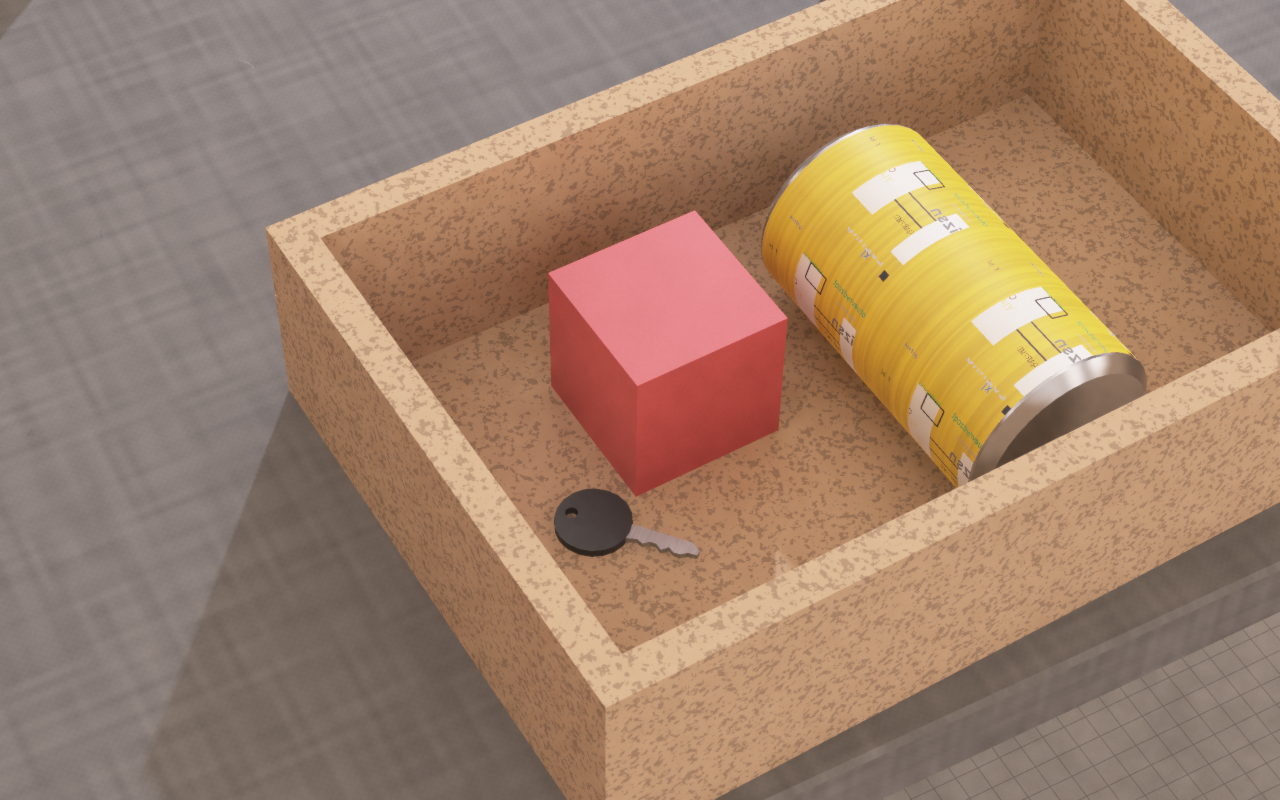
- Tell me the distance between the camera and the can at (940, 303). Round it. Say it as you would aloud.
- Seventy-six centimetres
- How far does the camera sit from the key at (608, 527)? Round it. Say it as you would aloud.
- Seventy-seven centimetres
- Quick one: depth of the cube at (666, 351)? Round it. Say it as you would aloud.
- Seventy-five centimetres
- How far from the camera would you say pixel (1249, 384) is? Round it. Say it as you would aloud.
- Seventy-two centimetres
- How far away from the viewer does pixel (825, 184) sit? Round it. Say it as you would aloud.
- Seventy-nine centimetres
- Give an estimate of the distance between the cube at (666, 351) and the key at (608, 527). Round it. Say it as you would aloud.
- Six centimetres
